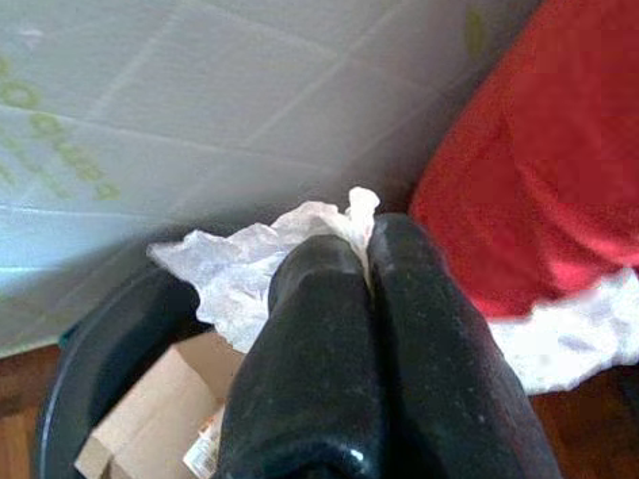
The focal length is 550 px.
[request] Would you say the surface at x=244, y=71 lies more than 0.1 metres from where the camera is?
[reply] yes
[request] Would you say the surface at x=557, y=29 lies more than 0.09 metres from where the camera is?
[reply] yes
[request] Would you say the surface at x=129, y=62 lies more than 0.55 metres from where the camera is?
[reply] no
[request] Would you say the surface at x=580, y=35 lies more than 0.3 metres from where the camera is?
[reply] no
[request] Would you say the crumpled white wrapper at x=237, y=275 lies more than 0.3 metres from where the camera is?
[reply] no
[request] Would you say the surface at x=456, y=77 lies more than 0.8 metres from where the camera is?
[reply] no
